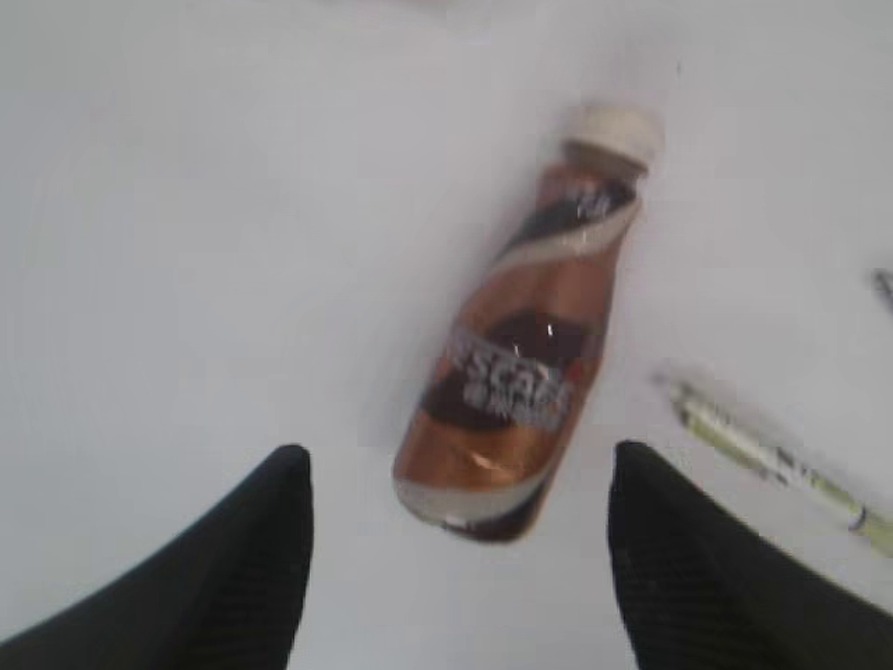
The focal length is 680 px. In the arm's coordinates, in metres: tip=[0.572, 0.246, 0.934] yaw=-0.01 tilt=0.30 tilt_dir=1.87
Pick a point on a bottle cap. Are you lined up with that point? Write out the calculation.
Bottle cap: at (628, 131)
Spot straight below the gripper: (487, 378)
Error right in the image: about 0.046 m
Error up in the image: about 0.084 m
Image right, in the arm's axes = (cos(yaw), sin(yaw)) = (cos(-0.01), sin(-0.01)) = (1.000, -0.010)
Image up, in the arm's axes = (-sin(yaw), cos(yaw)) = (0.010, 1.000)
Move = error right * image right + error up * image up = 0.046 * (1.000, -0.010) + 0.084 * (0.010, 1.000) = (0.047, 0.084) m
Target = tip + move = (0.572, 0.246) + (0.047, 0.084) = (0.619, 0.330) m
Distance to move = sqrt(0.047^2 + 0.084^2) = 0.096 m
Lined up (within 0.02 m)? 0.096 >= 0.02, so no
